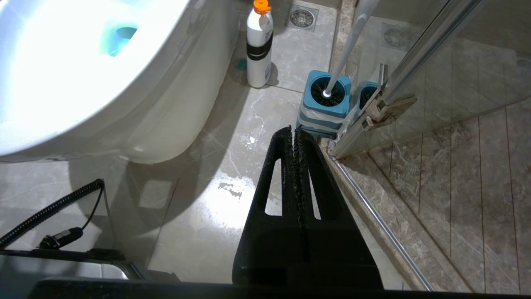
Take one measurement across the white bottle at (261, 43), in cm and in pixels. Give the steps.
Actual size ≈ 6.4 cm
Edges: (246, 43), (272, 44)
Apparent size = √((272 − 246)² + (44 − 43)²) = 26 px
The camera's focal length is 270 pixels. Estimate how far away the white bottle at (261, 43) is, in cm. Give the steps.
Depth = focal length × actual size ÷ apparent size = 270 × 6.4 ÷ 26 = 66.5 cm
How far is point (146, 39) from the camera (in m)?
0.345
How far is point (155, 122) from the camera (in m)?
0.535
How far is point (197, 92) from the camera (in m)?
0.662
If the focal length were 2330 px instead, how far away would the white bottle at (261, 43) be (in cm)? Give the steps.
Depth = focal length × actual size ÷ apparent size = 2330 × 6.4 ÷ 26 = 573.5 cm
